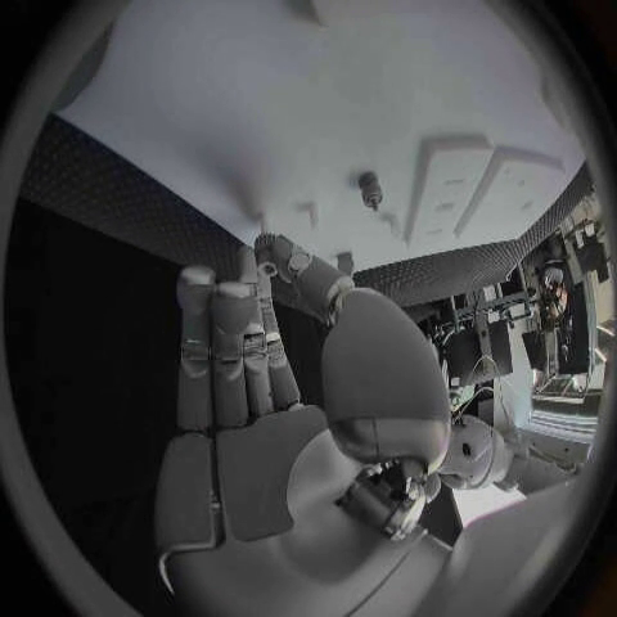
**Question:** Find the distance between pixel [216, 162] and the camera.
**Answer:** Somewhere near 83 millimeters.

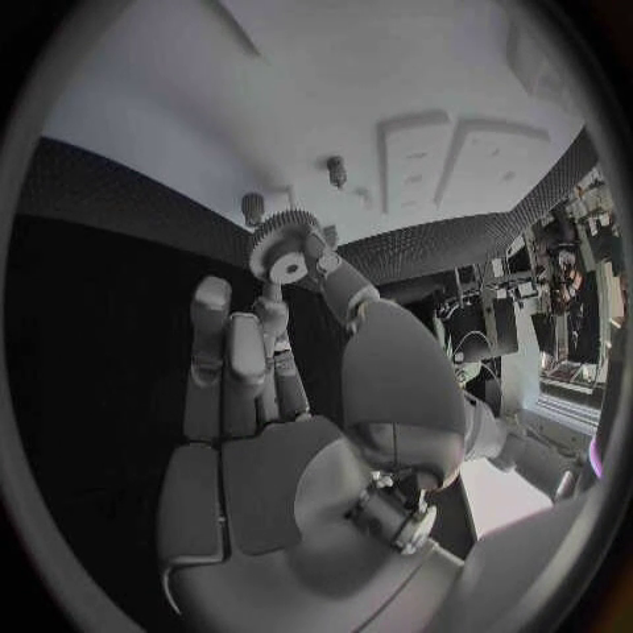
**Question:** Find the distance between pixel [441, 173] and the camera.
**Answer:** Somewhere near 120 millimeters.

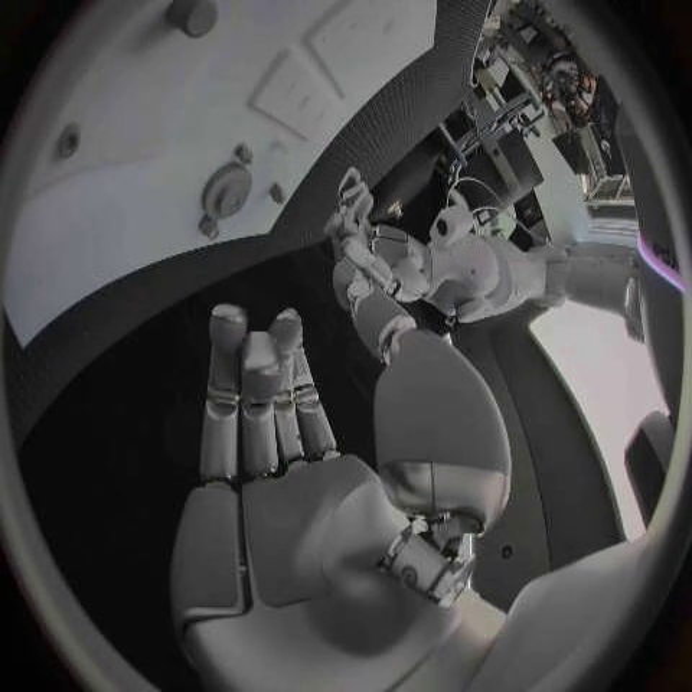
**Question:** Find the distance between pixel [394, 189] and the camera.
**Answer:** Somewhere near 1161 millimeters.

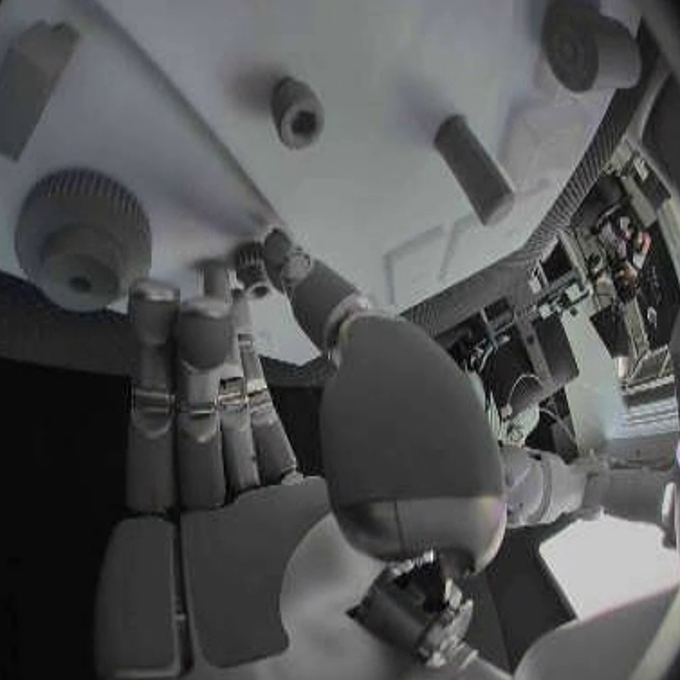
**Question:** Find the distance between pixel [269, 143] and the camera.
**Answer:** Somewhere near 66 millimeters.

